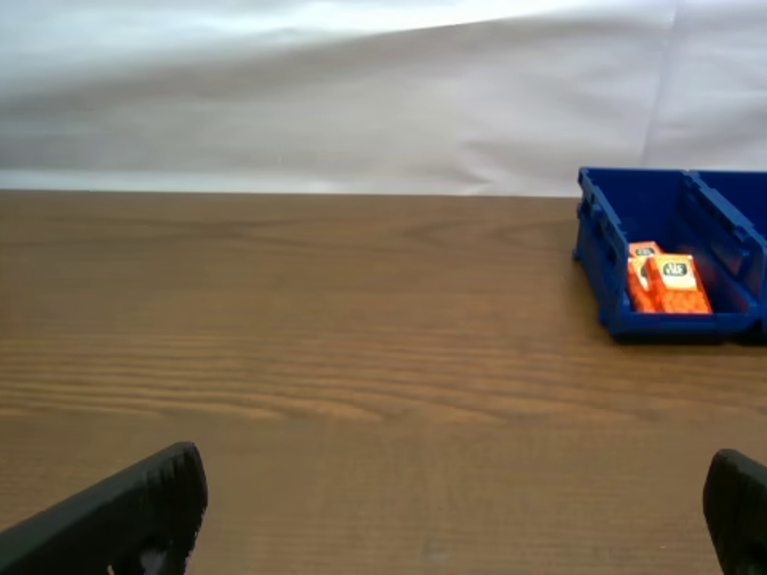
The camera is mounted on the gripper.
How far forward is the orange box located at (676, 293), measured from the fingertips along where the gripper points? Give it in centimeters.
I'd say 27.9 cm.
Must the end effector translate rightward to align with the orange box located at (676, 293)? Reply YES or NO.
YES
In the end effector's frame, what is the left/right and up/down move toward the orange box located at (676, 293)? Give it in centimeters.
You'd move 15.3 cm right and 9.9 cm down.
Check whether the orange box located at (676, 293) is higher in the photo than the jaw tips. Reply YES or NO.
YES.
